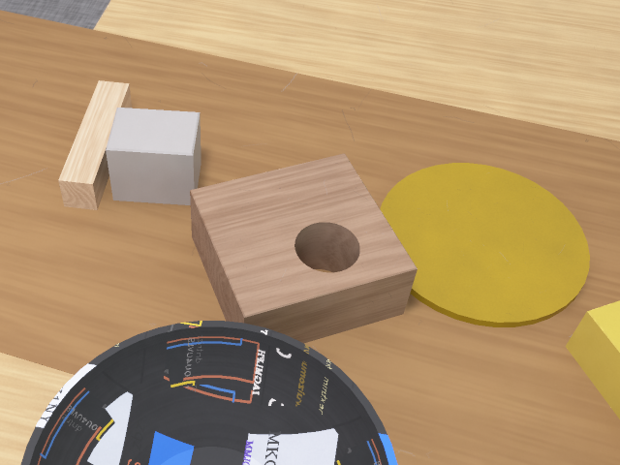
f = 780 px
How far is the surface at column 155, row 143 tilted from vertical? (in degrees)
90

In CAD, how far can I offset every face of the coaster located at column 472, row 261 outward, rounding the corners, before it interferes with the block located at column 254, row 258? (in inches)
0.2

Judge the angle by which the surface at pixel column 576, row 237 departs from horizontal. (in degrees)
0

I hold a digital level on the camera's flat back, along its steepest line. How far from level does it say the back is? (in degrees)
41

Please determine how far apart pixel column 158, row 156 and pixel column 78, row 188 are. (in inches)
1.7

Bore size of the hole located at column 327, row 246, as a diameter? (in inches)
1.1

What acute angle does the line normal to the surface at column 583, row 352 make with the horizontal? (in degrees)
0

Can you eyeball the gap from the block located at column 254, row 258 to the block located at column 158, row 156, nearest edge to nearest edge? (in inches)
0.7

